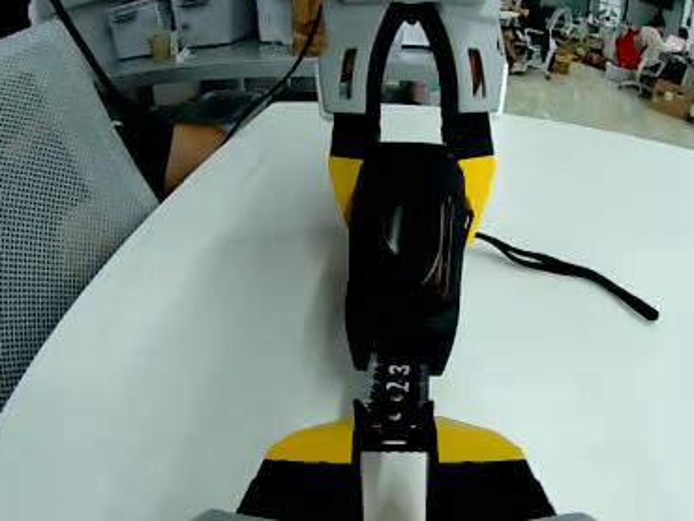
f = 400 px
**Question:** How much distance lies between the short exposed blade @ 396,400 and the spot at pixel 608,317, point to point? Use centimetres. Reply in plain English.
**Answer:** A string stretched from the short exposed blade @ 396,400 to the spot at pixel 608,317 would measure 15.2 centimetres.

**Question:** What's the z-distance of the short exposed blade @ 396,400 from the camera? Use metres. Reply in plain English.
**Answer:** The distance from the camera to the short exposed blade @ 396,400 is 0.125 metres.

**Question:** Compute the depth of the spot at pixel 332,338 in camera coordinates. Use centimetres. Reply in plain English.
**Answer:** Relative to the camera, the spot at pixel 332,338 sits at a depth of 19.9 centimetres.

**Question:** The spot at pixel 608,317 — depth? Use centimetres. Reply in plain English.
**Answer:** The z-distance from the camera to the spot at pixel 608,317 is 19.4 centimetres.

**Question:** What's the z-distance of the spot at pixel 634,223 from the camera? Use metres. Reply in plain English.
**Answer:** The distance between the lens and the spot at pixel 634,223 is 0.267 metres.

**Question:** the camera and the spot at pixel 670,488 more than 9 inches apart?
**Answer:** no

